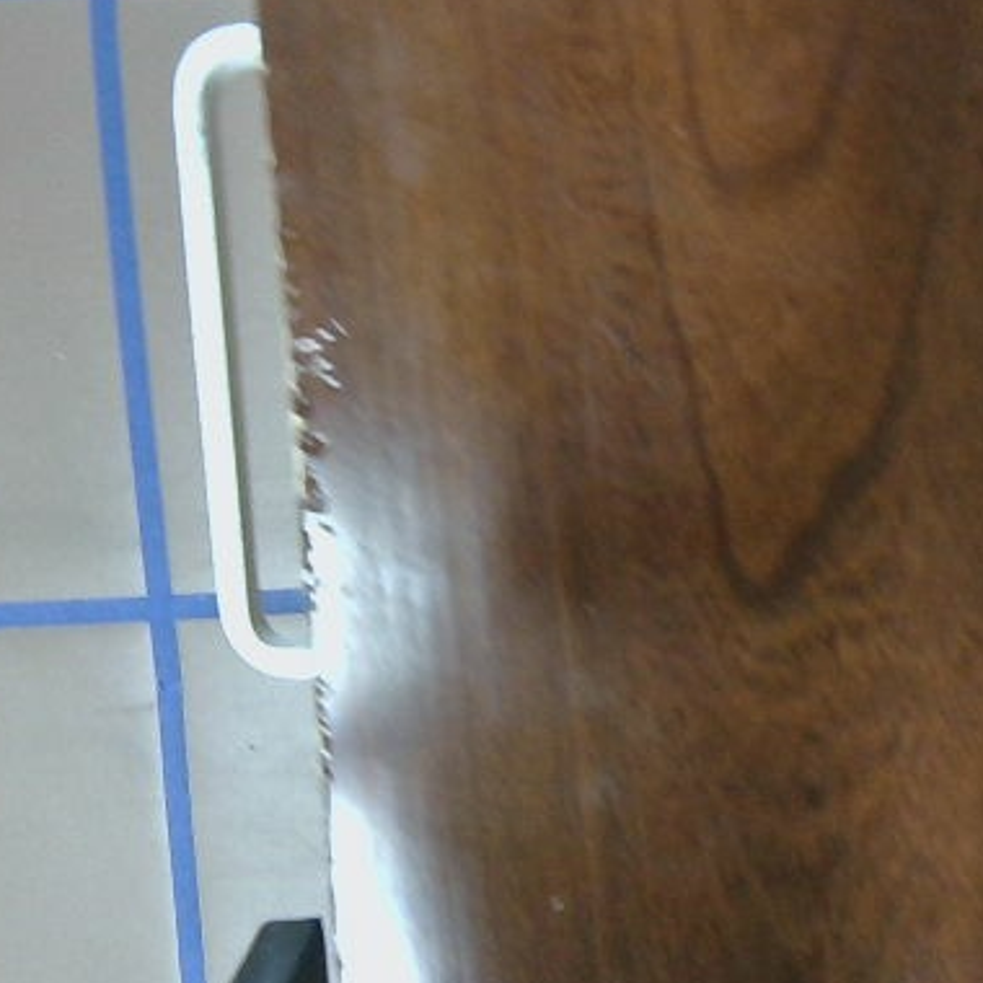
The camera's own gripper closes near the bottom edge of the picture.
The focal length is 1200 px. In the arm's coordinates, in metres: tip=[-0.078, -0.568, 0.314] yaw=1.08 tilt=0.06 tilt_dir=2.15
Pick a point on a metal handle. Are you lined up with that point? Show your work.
Metal handle: pixel (231, 50)
Spot straight below the gripper: (636, 738)
Gap right in the picture ≈ -0.097 m
Gap up in the picture ≈ 0.167 m
Picture right, in the arm's axes = (cos(yaw), sin(yaw)) = (cos(1.08), sin(1.08)) = (0.471, 0.882)
Picture up, in the arm's axes = (-sin(yaw), cos(yaw)) = (-0.882, 0.471)
Move = gap right * picture right + gap up * picture up = -0.097 * (0.471, 0.882) + 0.167 * (-0.882, 0.471) = (-0.193, -0.007) m
Goal = tip + move = (-0.078, -0.568) + (-0.193, -0.007) = (-0.271, -0.575) m
Distance to move = sqrt((-0.193)^2 + (-0.007)^2) = 0.193 m
Lined up (within 0.02 m)? 0.193 >= 0.02, so no
